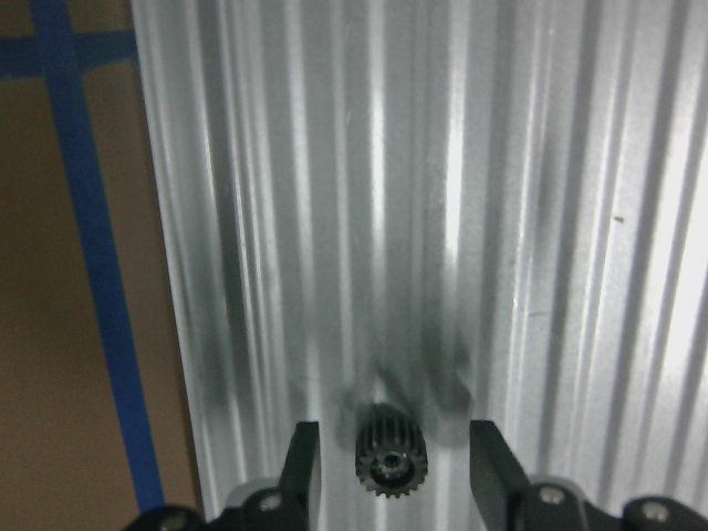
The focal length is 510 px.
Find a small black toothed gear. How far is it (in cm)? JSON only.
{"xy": [392, 456], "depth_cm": 15.3}
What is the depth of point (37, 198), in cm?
14.3
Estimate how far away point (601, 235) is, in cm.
13.7
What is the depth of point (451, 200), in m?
0.137
